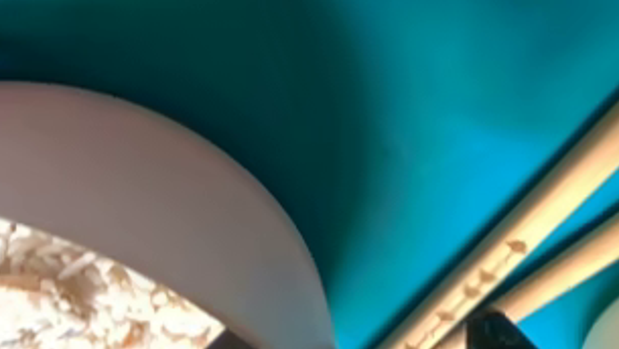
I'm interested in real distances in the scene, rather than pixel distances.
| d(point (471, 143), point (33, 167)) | 7.0 cm |
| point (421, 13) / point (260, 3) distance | 2.6 cm |
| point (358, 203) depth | 12.6 cm |
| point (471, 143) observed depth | 11.6 cm |
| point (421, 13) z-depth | 10.4 cm |
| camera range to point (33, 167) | 8.7 cm |
